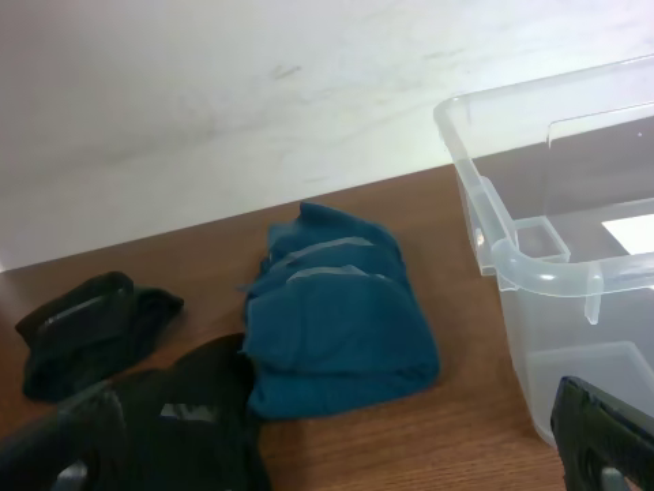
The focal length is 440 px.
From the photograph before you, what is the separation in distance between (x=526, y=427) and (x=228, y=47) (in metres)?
0.513

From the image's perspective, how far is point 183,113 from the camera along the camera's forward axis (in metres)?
0.583

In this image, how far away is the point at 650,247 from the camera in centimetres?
35.5

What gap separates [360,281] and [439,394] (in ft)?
0.302

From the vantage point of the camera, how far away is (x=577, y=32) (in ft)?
1.748

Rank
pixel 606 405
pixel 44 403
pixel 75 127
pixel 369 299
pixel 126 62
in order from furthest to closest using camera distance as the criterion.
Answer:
pixel 75 127 > pixel 126 62 > pixel 44 403 > pixel 369 299 > pixel 606 405

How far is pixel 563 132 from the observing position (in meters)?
0.387

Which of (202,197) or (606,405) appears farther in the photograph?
(202,197)

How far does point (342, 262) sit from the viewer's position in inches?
13.40

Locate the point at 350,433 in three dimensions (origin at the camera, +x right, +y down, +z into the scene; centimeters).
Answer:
(1.6, 12.1, 28.5)

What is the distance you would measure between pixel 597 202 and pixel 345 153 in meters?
0.316

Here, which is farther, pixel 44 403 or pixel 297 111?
pixel 297 111

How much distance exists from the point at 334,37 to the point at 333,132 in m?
0.117

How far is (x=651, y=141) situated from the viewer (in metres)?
0.386

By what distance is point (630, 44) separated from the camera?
539 millimetres

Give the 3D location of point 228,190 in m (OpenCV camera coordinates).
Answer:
(-0.140, -0.078, 0.635)

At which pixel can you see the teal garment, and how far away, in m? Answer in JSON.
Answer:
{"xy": [334, 328], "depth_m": 0.277}

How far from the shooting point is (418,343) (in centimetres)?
28.6
